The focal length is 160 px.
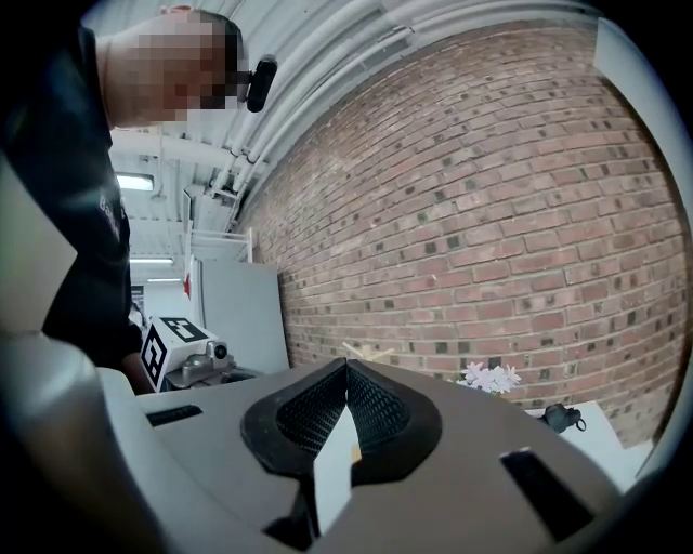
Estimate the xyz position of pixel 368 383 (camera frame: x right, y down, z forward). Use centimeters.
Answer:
(1.3, 5.9, 8.2)

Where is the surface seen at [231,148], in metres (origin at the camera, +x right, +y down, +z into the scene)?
(-0.992, -1.127, 1.005)

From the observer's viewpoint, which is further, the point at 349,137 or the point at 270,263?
the point at 270,263

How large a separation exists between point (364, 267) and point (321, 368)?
63.5cm

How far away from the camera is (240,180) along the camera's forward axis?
1346 millimetres

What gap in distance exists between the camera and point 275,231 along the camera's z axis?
4.217 feet

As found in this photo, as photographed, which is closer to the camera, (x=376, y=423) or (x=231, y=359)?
(x=376, y=423)

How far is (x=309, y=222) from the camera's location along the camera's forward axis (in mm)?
978

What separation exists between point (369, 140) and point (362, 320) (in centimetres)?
89.5

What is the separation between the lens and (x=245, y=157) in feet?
3.741

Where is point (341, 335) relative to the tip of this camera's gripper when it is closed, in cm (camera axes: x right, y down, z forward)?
(-1.7, 23.9, 70.6)

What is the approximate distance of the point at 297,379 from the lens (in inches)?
3.14

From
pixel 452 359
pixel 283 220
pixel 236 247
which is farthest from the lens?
pixel 236 247

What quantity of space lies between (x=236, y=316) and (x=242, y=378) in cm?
86.4

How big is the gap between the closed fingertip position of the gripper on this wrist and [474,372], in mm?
509

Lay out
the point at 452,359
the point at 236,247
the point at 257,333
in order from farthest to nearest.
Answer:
the point at 236,247 → the point at 257,333 → the point at 452,359

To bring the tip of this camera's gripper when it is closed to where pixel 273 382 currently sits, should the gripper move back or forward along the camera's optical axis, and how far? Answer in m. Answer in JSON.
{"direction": "back", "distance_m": 0.035}

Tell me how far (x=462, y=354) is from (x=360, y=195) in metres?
0.778

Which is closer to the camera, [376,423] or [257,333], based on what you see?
[376,423]

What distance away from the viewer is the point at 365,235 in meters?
0.708

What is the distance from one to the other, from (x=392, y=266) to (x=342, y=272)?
0.265m

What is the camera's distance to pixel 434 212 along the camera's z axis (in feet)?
1.684

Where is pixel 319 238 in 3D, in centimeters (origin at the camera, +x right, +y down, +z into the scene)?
(-15.0, -23.3, 90.7)

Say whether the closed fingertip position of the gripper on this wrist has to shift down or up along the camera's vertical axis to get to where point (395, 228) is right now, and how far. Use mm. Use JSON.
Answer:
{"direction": "up", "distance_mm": 253}

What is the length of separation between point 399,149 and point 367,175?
184 mm

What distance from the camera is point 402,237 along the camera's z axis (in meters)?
0.598

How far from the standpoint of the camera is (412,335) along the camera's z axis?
1.888 feet
